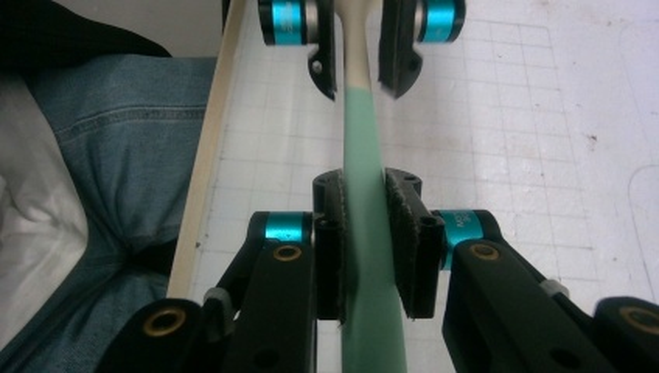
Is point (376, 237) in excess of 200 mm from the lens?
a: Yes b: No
b
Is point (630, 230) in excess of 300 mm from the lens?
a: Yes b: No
b
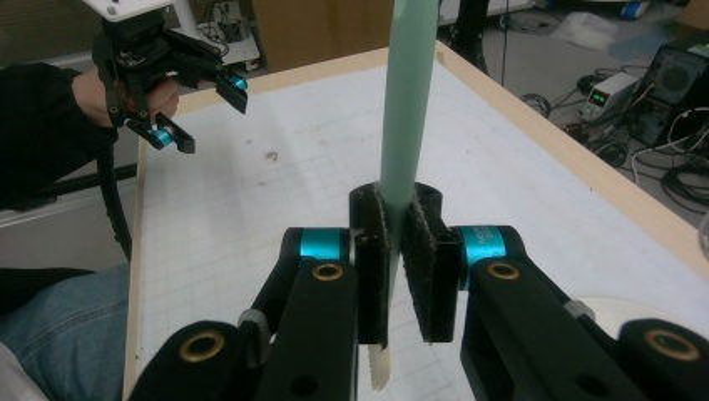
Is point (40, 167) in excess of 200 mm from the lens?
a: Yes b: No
a
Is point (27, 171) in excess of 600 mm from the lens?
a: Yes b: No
b
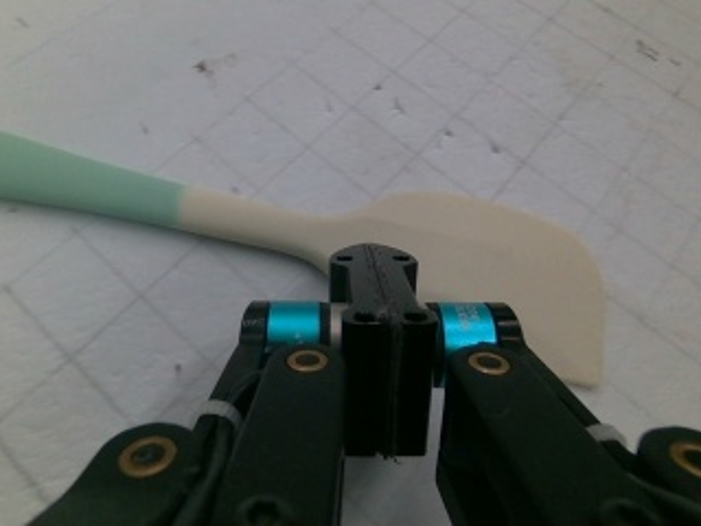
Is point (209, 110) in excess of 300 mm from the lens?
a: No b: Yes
a
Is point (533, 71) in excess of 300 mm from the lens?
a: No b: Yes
a
